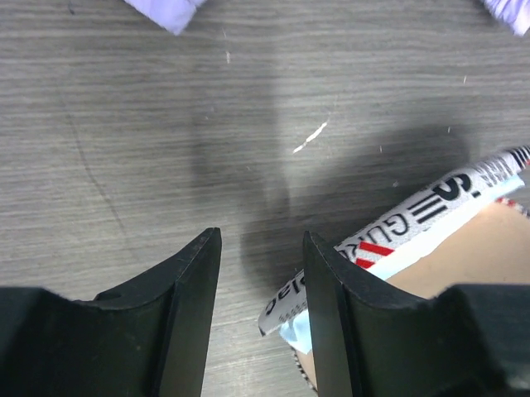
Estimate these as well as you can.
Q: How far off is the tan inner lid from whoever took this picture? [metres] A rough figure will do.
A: Around 0.18 metres.
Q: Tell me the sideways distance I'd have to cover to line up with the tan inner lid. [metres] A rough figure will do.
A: 0.11 metres right.
